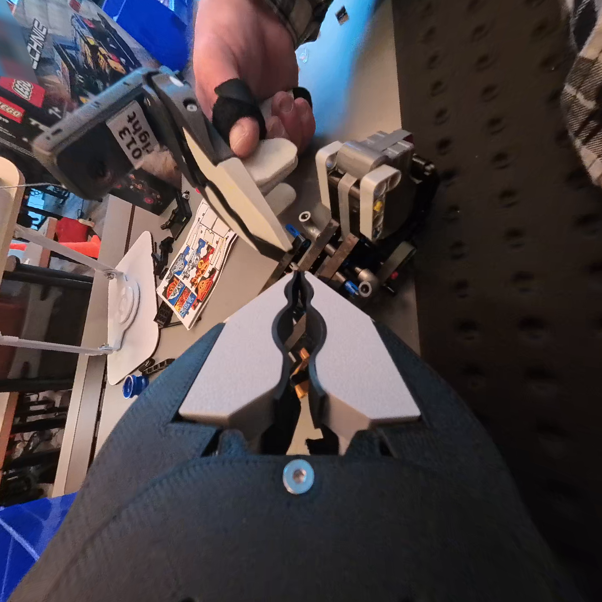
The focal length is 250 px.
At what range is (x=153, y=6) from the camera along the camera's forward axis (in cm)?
38.6

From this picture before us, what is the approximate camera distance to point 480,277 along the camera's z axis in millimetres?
126

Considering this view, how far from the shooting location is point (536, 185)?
11.9 cm

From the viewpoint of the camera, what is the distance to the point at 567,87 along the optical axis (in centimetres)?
10.4

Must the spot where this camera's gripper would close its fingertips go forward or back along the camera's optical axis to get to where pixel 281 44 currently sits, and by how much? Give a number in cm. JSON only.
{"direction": "forward", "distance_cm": 4.0}

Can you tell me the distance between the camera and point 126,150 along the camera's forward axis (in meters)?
0.194

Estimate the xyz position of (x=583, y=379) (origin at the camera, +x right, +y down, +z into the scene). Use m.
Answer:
(0.111, 0.031, 0.100)

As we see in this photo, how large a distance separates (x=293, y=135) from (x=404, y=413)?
8.51 inches

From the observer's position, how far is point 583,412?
3.86 inches

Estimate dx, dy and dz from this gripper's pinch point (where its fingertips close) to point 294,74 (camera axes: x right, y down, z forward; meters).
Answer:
(-0.006, -0.176, 0.062)

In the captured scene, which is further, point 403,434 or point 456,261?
point 456,261

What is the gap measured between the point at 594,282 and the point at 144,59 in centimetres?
62.2

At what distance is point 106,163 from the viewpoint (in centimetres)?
18.7

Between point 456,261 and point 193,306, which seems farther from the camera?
point 193,306

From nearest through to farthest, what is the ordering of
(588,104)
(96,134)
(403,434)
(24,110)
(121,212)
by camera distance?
(403,434)
(588,104)
(96,134)
(24,110)
(121,212)

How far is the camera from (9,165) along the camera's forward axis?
32.2 cm

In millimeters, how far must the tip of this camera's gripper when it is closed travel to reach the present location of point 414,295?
75

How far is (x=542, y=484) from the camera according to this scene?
0.101 metres

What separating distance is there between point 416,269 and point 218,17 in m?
0.208

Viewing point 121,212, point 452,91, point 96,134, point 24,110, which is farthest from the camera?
point 121,212

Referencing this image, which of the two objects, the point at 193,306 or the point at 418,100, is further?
the point at 193,306

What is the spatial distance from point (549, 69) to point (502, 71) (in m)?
0.021

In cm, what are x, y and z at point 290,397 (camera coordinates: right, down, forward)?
(-0.8, 7.3, 19.2)

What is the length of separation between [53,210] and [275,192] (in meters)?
5.495

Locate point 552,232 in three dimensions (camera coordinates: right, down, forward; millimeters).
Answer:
(112, -30, 112)

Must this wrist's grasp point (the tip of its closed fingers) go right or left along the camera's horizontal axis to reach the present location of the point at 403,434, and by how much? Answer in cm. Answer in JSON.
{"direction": "right", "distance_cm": 2.4}

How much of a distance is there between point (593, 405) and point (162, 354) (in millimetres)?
381
